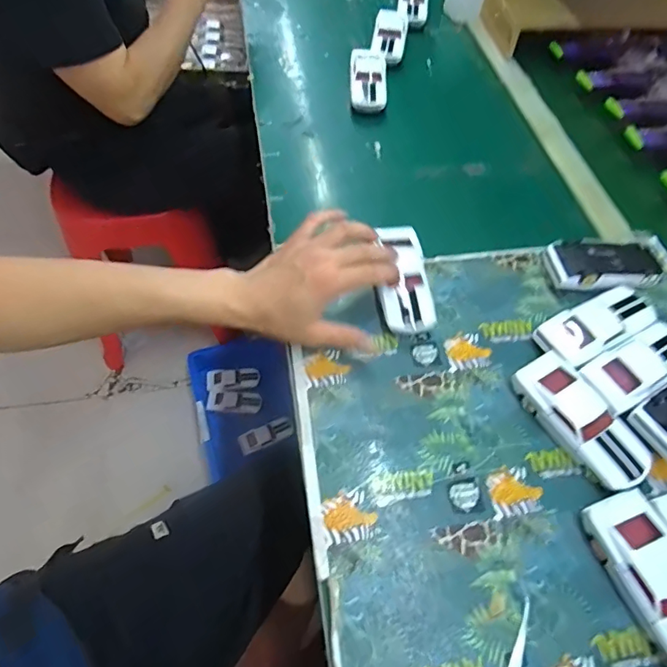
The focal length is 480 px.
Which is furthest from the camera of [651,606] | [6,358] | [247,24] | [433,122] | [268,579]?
[6,358]

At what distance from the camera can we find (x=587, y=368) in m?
0.457

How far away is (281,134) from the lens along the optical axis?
2.226 feet

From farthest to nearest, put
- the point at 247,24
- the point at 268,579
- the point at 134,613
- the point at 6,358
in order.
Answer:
the point at 6,358, the point at 247,24, the point at 268,579, the point at 134,613

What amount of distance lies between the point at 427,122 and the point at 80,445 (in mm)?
1167

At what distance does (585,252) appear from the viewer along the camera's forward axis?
1.724 feet

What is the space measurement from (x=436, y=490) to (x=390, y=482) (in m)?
0.040

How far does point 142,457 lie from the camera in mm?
1316

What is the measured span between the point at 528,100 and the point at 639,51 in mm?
238

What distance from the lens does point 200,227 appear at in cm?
104.3

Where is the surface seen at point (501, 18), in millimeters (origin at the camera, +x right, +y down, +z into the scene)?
(277, -519, 784)

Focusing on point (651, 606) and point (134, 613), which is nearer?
point (651, 606)

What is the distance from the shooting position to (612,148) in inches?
28.40

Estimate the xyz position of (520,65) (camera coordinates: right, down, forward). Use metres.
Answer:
(0.308, -0.442, 0.785)

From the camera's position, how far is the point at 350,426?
17.63 inches

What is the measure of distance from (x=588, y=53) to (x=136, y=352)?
120.2 centimetres

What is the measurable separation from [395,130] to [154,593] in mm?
665

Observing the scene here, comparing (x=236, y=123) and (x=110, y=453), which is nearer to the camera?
(x=236, y=123)

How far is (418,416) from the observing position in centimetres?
45.5

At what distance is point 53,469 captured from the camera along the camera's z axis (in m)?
1.277

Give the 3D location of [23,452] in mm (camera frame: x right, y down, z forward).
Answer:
(-791, 302, 1258)

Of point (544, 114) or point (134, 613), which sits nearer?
point (134, 613)

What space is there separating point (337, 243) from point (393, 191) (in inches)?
9.14
